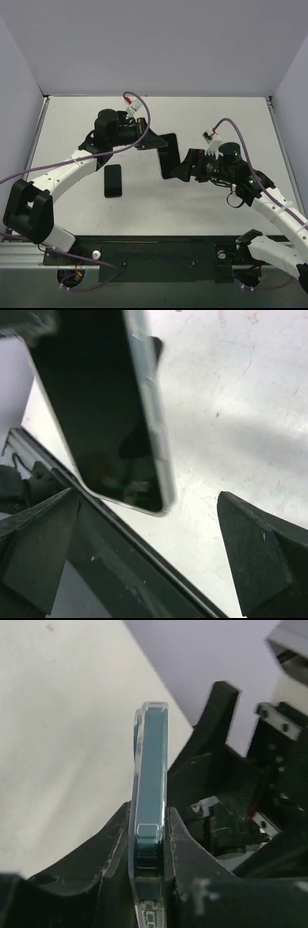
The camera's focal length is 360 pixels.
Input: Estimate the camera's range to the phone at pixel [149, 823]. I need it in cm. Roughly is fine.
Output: Approximately 11 centimetres.
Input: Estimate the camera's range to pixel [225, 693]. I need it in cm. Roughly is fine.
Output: Approximately 25 centimetres.
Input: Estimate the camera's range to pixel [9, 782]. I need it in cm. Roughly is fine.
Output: Approximately 39 centimetres.
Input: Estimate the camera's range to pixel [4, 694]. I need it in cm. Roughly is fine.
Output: Approximately 41 centimetres.
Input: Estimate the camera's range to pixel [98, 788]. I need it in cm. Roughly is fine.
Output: Approximately 49 centimetres.
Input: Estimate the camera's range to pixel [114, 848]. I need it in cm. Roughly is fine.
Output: Approximately 10 centimetres.
